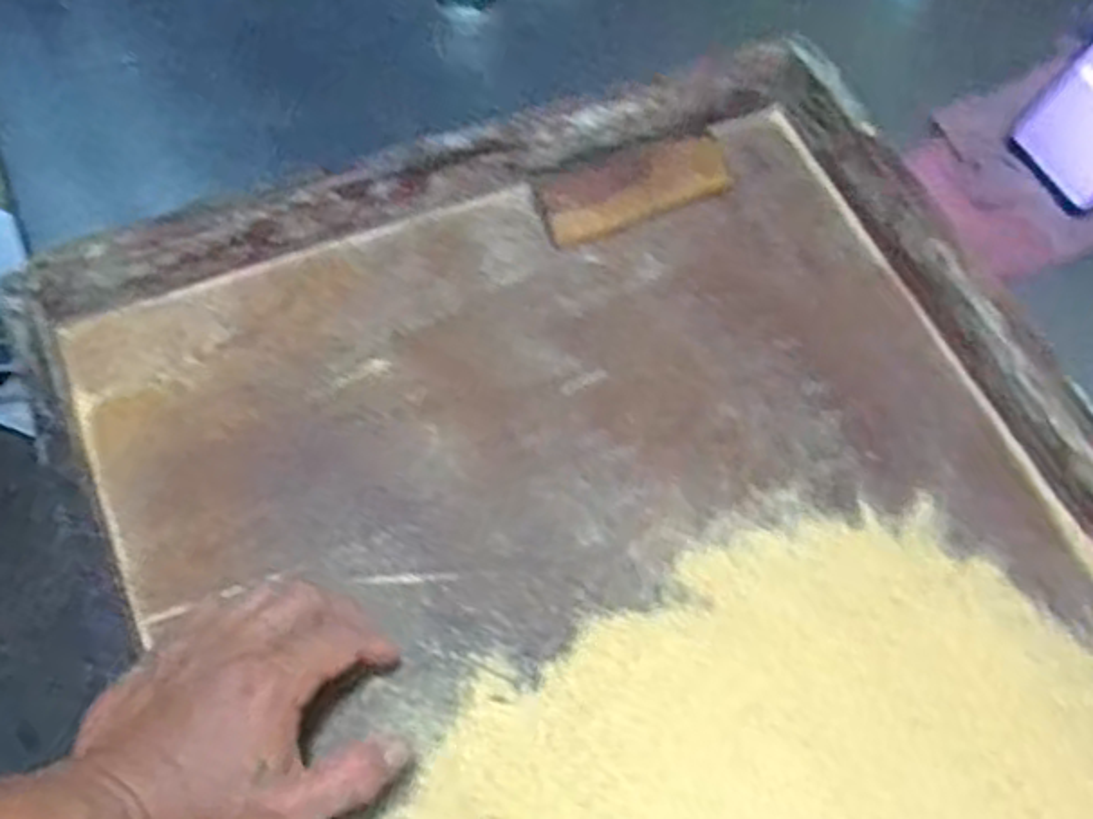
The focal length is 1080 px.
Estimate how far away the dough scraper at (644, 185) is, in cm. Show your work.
Opposite edges: (541, 217), (724, 154)
Actual size ≈ 12.3 cm
Apparent size = √((724 − 541)² + (217 − 154)²) = 194 px
Distance from the camera = focal length × actual size ÷ apparent size = 1080 × 12.3 ÷ 194 = 68.5 cm
